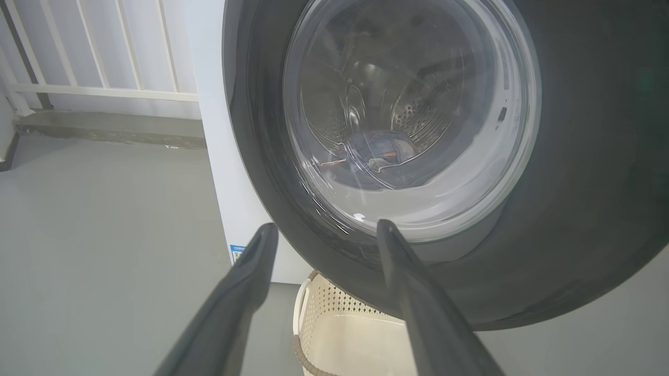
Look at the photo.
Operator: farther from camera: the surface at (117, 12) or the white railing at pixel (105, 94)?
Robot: It's the white railing at pixel (105, 94).
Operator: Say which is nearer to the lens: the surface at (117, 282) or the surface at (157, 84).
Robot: It's the surface at (117, 282).
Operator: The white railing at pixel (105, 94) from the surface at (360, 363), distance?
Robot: Roughly 1680 mm.
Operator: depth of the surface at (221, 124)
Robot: Approximately 424 mm.
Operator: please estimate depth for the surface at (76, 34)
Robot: Roughly 1035 mm.
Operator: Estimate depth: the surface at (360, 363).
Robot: 517 mm.
